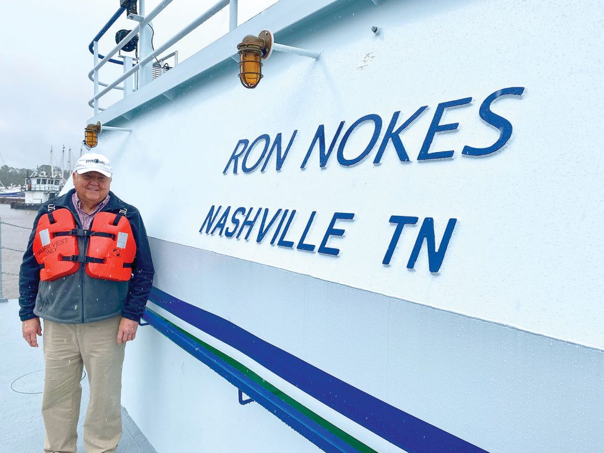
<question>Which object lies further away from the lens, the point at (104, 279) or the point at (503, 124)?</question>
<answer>The point at (104, 279).</answer>
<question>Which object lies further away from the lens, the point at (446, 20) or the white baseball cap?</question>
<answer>The white baseball cap.</answer>
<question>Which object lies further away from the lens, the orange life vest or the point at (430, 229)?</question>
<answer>The orange life vest.</answer>
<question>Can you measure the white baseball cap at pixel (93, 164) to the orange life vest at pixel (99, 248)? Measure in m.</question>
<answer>0.43 m.</answer>
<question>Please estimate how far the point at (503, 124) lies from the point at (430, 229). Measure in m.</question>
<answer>0.38 m.</answer>
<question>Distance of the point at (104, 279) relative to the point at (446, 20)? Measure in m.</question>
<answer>1.99 m.</answer>
